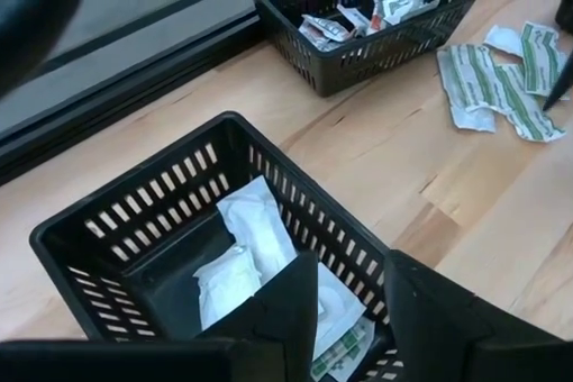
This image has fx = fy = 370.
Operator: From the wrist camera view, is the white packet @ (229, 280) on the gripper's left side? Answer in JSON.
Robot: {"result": true}
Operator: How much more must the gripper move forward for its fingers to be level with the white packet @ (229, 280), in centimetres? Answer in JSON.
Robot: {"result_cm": 6.2}
